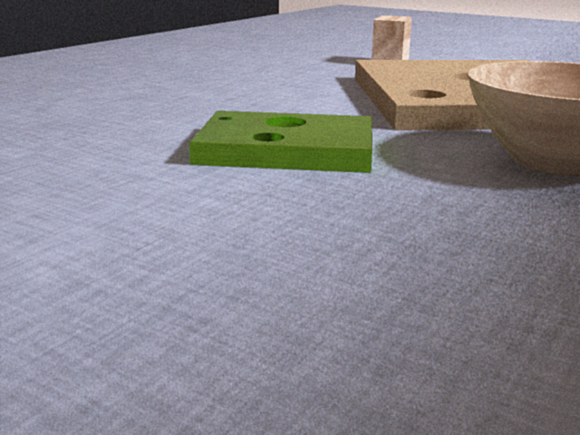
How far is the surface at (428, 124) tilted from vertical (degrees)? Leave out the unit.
0
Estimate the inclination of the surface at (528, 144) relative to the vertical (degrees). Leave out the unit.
37
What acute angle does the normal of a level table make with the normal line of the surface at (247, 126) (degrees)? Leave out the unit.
0
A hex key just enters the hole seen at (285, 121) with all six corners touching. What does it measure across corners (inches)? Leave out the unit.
0.9
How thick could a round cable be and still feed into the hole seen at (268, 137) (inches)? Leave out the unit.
0.7
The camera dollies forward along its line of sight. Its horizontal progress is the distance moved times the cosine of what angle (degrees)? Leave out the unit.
23
